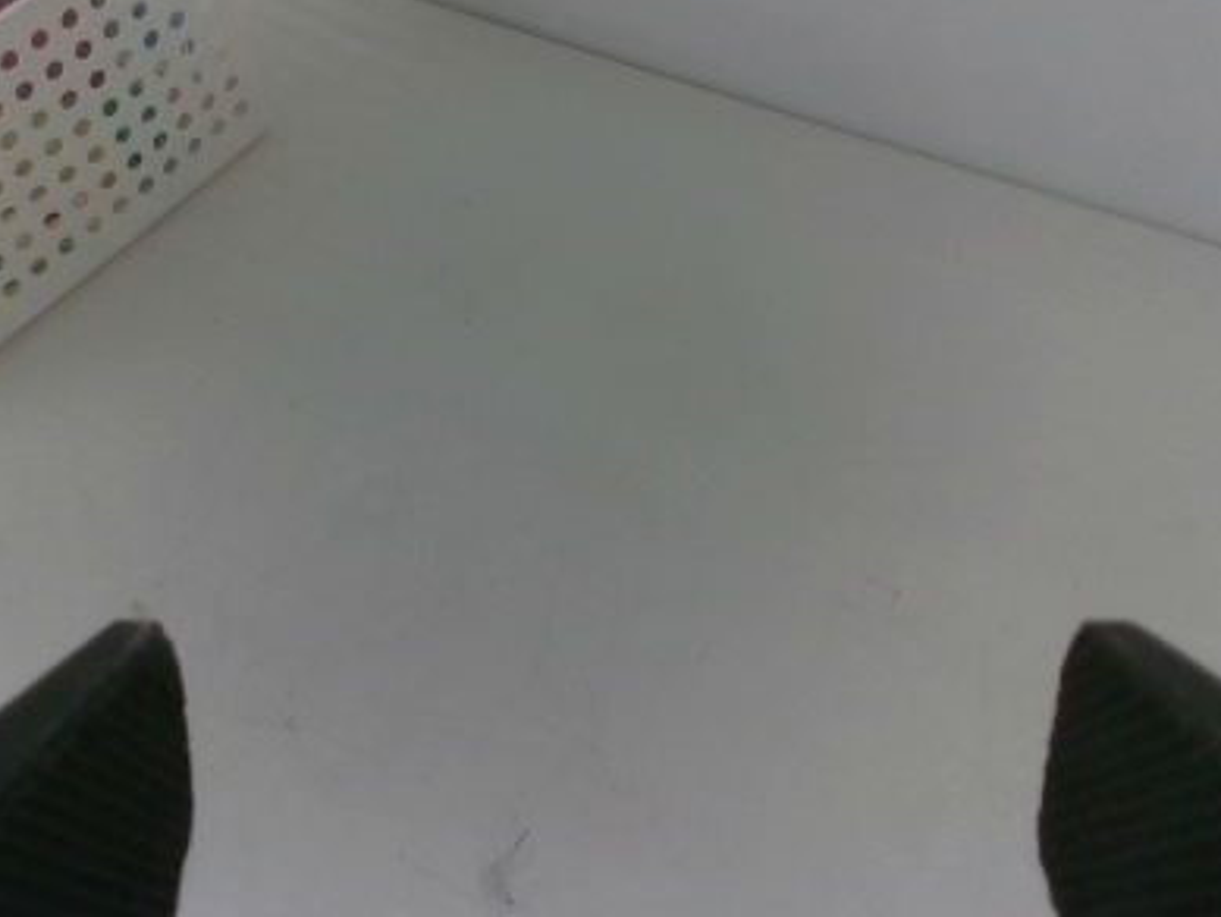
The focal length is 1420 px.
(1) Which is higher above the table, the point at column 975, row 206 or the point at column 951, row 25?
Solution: point at column 951, row 25
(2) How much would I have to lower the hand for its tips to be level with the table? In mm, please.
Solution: 358
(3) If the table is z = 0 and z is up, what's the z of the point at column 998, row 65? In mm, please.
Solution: 58
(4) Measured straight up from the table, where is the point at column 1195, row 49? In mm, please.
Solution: 94
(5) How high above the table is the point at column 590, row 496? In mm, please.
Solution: 0
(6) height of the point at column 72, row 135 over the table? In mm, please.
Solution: 82
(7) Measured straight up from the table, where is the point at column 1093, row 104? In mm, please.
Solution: 53
